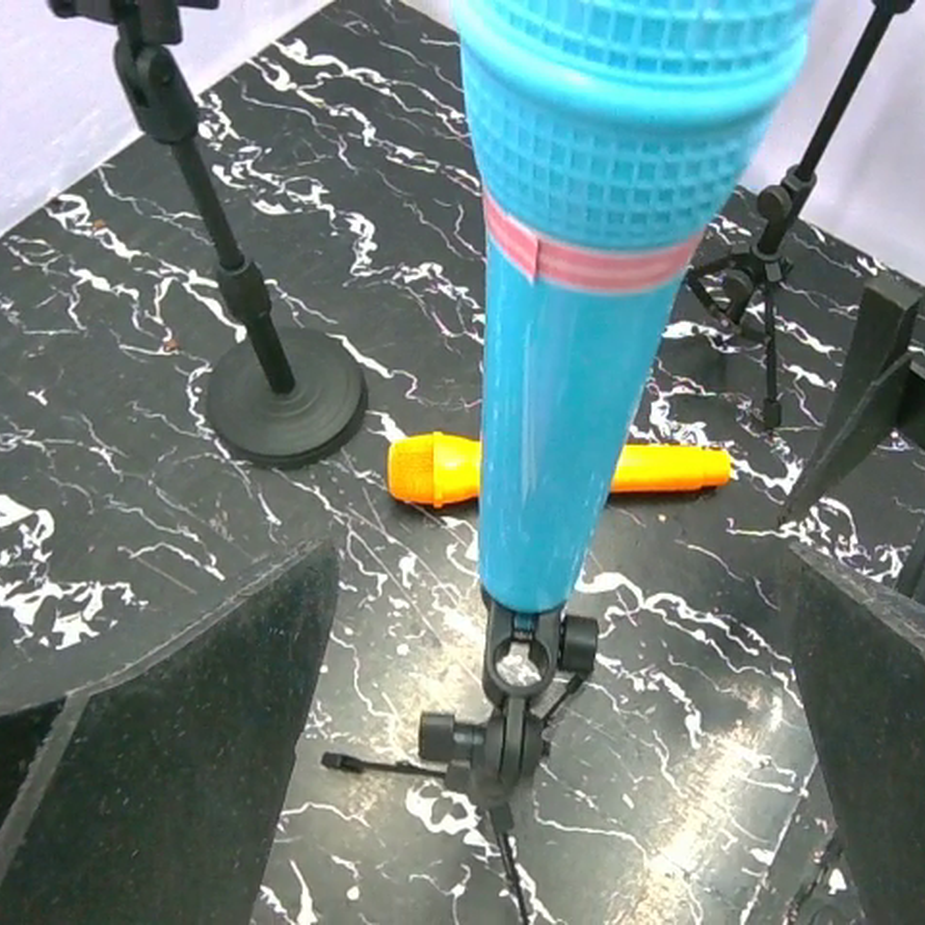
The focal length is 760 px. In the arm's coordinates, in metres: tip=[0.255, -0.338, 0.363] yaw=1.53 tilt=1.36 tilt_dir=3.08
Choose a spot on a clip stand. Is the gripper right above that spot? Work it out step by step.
Clip stand: at (492, 756)
Spot straight below the gripper: (522, 659)
Offset right in the picture ≈ -0.008 m
Offset up in the picture ≈ -0.027 m
Picture right, in the arm's axes = (cos(yaw), sin(yaw)) = (cos(1.53), sin(1.53)) = (0.041, 0.999)
Picture up, in the arm's axes = (-sin(yaw), cos(yaw)) = (-0.999, 0.041)
Move = offset right × picture right + offset up × picture up = -0.008 × (0.041, 0.999) + (-0.027) × (-0.999, 0.041) = (0.027, -0.009) m
Goal = tip + move = (0.255, -0.338) + (0.027, -0.009) = (0.282, -0.347) m
Distance to move = √(0.027² + (-0.009)²) = 0.028 m
Lined up (within 0.02 m)? 0.028 ≥ 0.02, so no
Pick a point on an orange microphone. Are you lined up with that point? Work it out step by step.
Orange microphone: at (432, 467)
Spot straight below the gripper: (522, 659)
Offset right in the picture ≈ -0.046 m
Offset up in the picture ≈ 0.170 m
Picture right, in the arm's axes = (cos(yaw), sin(yaw)) = (cos(1.53), sin(1.53)) = (0.041, 0.999)
Picture up, in the arm's axes = (-sin(yaw), cos(yaw)) = (-0.999, 0.041)
Move = offset right × picture right + offset up × picture up = -0.046 × (0.041, 0.999) + 0.170 × (-0.999, 0.041) = (-0.172, -0.039) m
Goal = tip + move = (0.255, -0.338) + (-0.172, -0.039) = (0.083, -0.377) m
Distance to move = √((-0.172)² + (-0.039)²) = 0.176 m
Lined up (within 0.02 m)? 0.176 ≥ 0.02, so no
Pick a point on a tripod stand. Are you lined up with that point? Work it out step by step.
Tripod stand: at (754, 270)
Spot straight below the gripper: (522, 659)
Offset right in the picture ≈ 0.163 m
Offset up in the picture ≈ 0.313 m
Picture right, in the arm's axes = (cos(yaw), sin(yaw)) = (cos(1.53), sin(1.53)) = (0.041, 0.999)
Picture up, in the arm's axes = (-sin(yaw), cos(yaw)) = (-0.999, 0.041)
Move = offset right × picture right + offset up × picture up = 0.163 × (0.041, 0.999) + 0.313 × (-0.999, 0.041) = (-0.306, 0.176) m
Goal = tip + move = (0.255, -0.338) + (-0.306, 0.176) = (-0.051, -0.162) m
Distance to move = √((-0.306)² + 0.176²) = 0.353 m
Lined up (within 0.02 m)? 0.353 ≥ 0.02, so no
